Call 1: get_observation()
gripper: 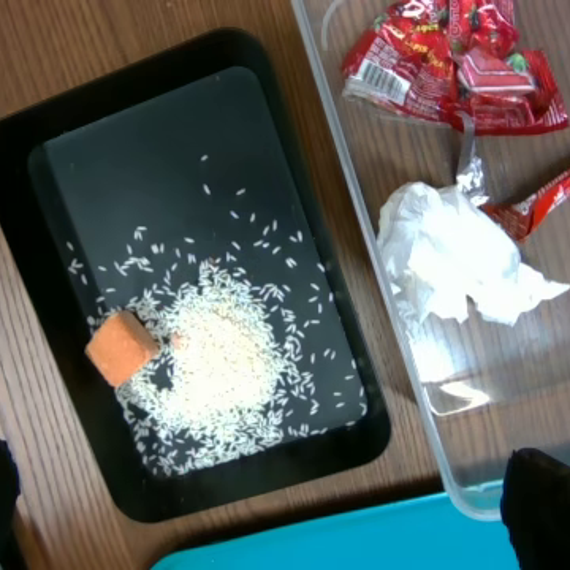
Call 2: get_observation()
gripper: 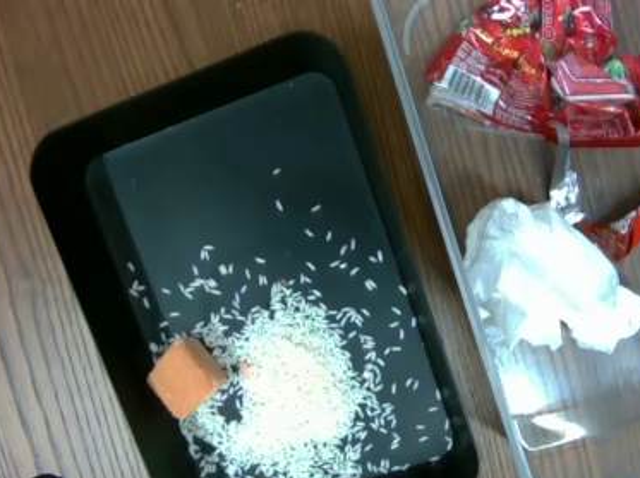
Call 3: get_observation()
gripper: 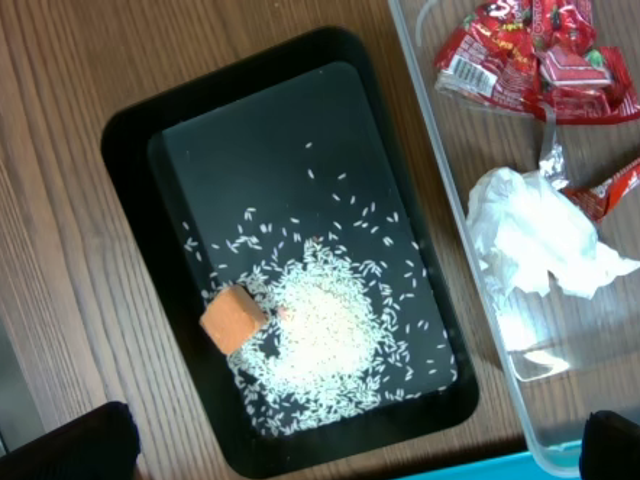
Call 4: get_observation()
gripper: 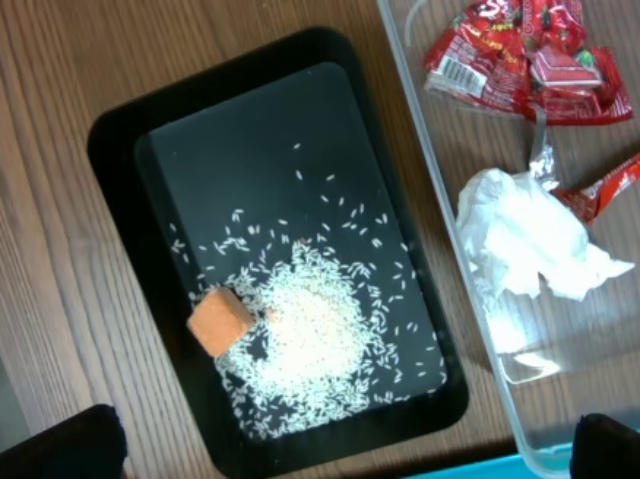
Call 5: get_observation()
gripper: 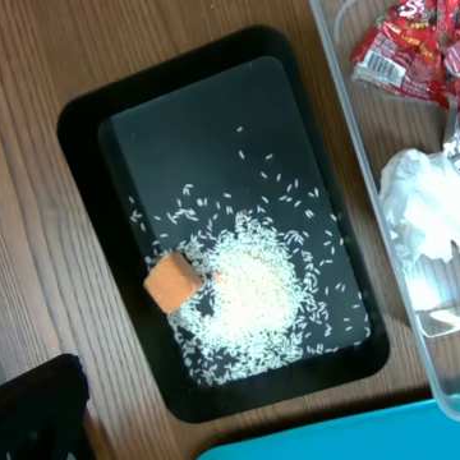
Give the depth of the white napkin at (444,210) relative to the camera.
27.4 cm.

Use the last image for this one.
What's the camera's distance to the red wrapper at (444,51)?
28.5 cm.

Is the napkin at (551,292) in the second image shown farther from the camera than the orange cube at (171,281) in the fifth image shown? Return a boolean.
False

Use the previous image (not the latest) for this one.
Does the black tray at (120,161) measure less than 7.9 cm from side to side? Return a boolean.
False

